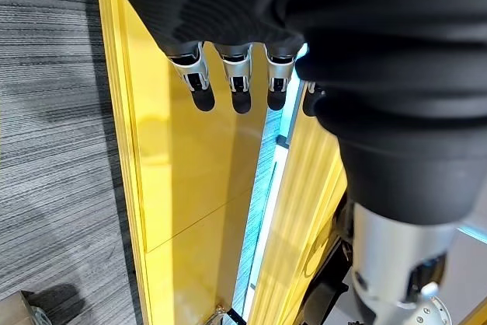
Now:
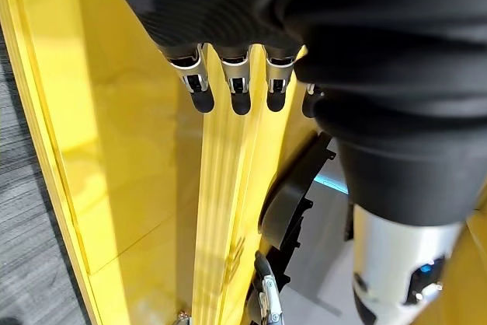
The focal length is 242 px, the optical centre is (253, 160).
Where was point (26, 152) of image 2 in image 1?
[102, 130]
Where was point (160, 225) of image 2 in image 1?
[210, 214]
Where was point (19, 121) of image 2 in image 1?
[99, 100]
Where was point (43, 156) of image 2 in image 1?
[121, 130]
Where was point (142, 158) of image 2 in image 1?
[203, 144]
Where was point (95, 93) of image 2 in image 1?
[172, 74]
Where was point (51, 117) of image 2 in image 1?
[133, 93]
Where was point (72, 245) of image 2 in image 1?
[135, 219]
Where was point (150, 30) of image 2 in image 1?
on the gripper
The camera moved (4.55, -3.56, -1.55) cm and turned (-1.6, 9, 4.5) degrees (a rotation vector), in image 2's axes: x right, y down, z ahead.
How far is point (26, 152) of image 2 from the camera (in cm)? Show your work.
In image 1: (102, 130)
Lens distortion: small
Corrected for the turn = (102, 130) rotated by (1.6, -9, -4.5) degrees = (40, 134)
Disparity in y = 134 - 152 = -18 px
Pixels from centre = 134 - 160 = -26 px
Depth = (focal length · move down - pixels from centre · move ahead) / disparity = (242 · (-3.56) - (-26) · (-1.55)) / (-18) = (-861.52 - 40.3) / (-18) = -901.82 / (-18) = 50.1 cm
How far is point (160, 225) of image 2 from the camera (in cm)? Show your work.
In image 1: (210, 214)
Lens distortion: small
Corrected for the turn = (210, 214) rotated by (1.6, -9, -4.5) degrees = (174, 214)
Disparity in x = 174 - 160 = 14 px
Pixels from centre = 174 - 253 = -79 px
Depth = (focal length · move right - pixels from centre · move ahead) / disparity = (242 · 4.55 - (-79) · (-1.55)) / 14 = (1101.1 - 122.45) / 14 = 978.65 / 14 = 69.9 cm
